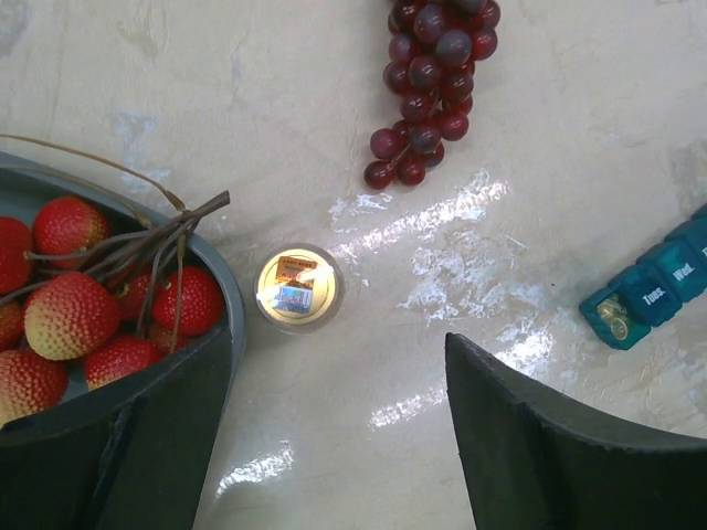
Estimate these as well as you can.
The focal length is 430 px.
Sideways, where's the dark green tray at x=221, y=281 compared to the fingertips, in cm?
left by 6.6 cm
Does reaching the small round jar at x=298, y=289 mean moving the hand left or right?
left
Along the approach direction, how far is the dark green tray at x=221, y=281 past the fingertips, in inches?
~2.7 in
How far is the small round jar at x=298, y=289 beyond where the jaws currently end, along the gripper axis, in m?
~0.047 m
